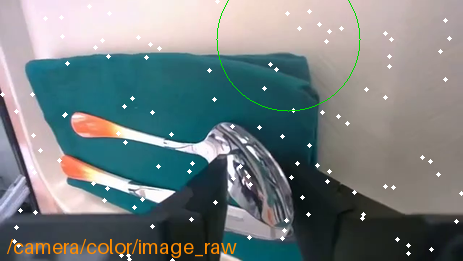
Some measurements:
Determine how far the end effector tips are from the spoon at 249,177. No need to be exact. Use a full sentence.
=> Right now, the spoon at 249,177 is 1 cm from the gripper tips.
